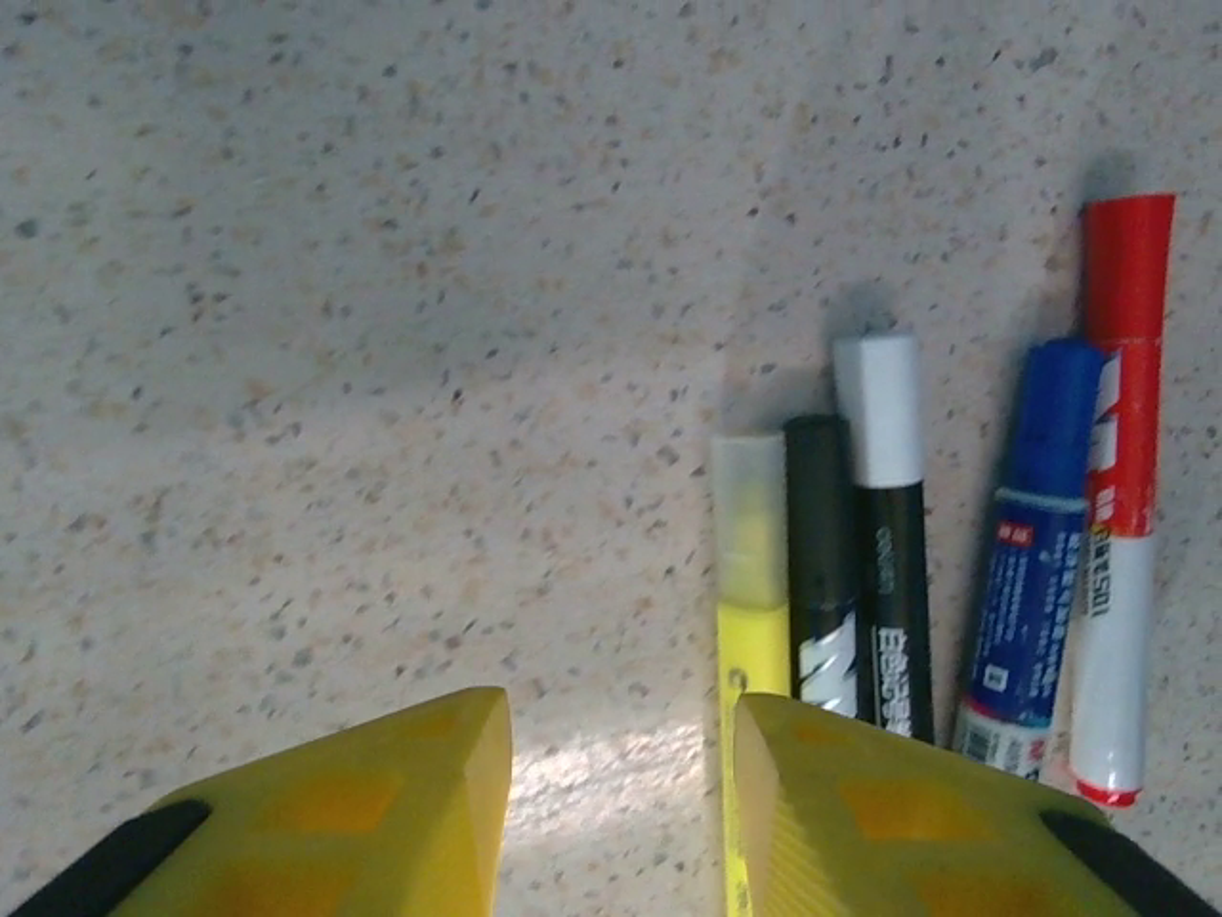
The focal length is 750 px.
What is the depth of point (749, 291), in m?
0.154
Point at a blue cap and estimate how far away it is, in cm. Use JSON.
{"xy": [1056, 411], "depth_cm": 15.9}
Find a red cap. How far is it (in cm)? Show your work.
Position in the image: (1129, 266)
Opposite edges: (1128, 197), (1128, 341)
Span in pixels = 341 − 197 = 144 px
True span ≈ 3.0 cm
Depth = focal length × true span / span in pixels = 750 × 3.0 / 144 = 15.6 cm
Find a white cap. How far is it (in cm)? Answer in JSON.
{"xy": [879, 381], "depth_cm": 14.9}
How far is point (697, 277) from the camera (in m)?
0.152
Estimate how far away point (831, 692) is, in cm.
15.6
